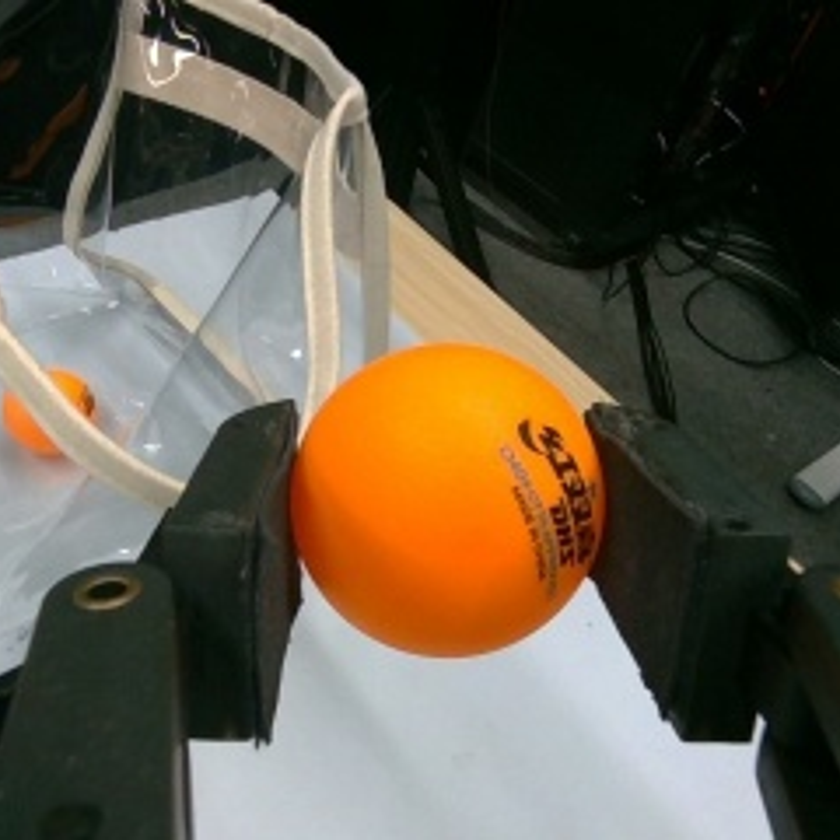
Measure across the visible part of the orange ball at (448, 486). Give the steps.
True size ≈ 3.7 cm
Opposite edges: (448, 344), (448, 656)
Size in the image = 656 - 344 = 312 px
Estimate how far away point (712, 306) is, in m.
1.651
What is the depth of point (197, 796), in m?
0.283
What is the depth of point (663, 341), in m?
1.550
